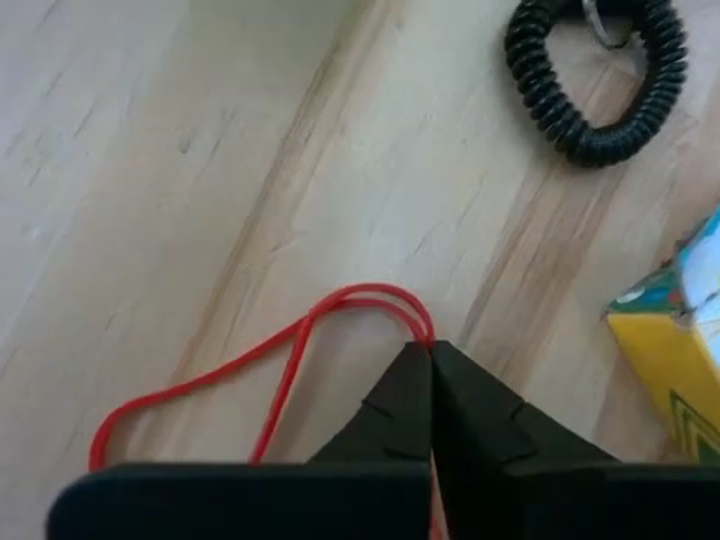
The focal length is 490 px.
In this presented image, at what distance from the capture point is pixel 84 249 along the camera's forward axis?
0.101 metres

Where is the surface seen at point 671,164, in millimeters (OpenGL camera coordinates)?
(86, 29, -130)

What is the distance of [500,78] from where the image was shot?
0.396ft

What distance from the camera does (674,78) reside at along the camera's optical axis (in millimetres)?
122

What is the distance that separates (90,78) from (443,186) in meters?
0.079

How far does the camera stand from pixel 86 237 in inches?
3.98

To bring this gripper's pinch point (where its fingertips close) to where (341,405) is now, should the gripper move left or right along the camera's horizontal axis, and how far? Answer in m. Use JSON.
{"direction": "left", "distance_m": 0.020}

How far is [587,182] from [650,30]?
0.043 metres

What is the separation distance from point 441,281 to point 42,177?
0.285 feet

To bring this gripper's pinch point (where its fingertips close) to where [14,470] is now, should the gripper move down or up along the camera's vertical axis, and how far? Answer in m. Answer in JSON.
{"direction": "down", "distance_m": 0.019}

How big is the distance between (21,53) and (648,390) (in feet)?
0.535

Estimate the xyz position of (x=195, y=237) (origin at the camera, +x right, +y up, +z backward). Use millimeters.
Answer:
(-35, 7, -105)

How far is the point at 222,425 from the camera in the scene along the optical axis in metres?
0.104

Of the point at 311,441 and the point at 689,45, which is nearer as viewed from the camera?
the point at 311,441

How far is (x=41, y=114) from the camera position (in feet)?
0.329

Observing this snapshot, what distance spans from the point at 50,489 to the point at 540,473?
0.315 ft

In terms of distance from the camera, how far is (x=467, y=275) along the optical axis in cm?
11.7

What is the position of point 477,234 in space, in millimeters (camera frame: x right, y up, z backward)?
(29, 9, -118)

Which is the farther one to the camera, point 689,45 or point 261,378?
point 689,45

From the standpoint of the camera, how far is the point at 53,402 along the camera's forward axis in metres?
0.099

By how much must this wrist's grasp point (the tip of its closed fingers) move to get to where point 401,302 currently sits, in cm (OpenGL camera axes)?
(-0.6, 1.3, -0.5)

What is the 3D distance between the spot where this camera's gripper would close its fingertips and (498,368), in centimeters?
2.0

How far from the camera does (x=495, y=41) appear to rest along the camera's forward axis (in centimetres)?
12.1

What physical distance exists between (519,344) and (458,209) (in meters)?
0.037
